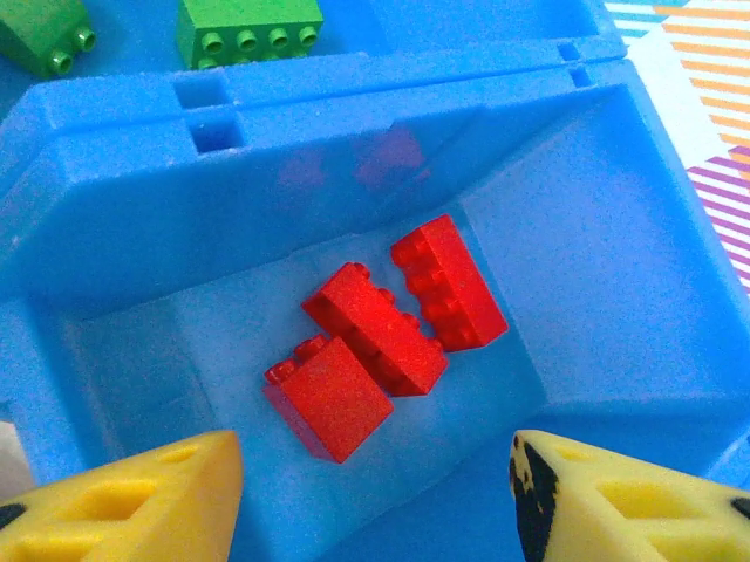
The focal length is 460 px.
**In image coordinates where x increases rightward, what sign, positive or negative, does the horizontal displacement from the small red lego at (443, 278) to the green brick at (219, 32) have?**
negative

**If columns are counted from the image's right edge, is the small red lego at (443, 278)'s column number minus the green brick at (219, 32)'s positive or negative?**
negative

